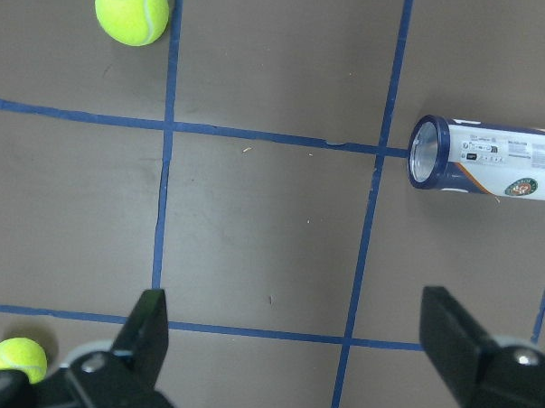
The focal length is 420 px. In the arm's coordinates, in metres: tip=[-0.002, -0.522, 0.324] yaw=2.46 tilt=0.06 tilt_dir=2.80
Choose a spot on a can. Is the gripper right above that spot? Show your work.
Can: pixel (455, 153)
Where the gripper would land: (263, 174)
Error right in the picture ≈ 0.185 m
Error up in the picture ≈ 0.026 m
Picture right, in the arm's axes = (cos(yaw), sin(yaw)) = (cos(2.46), sin(2.46)) = (-0.777, 0.630)
Picture up, in the arm's axes = (-sin(yaw), cos(yaw)) = (-0.630, -0.777)
Move = error right · picture right + error up · picture up = 0.185 · (-0.777, 0.630) + 0.026 · (-0.630, -0.777) = (-0.160, 0.096) m
Goal = tip + move = (-0.002, -0.522) + (-0.160, 0.096) = (-0.162, -0.426) m
Distance to move = √((-0.160)² + 0.096²) = 0.187 m
Lined up (within 0.02 m)? 0.187 ≥ 0.02, so no
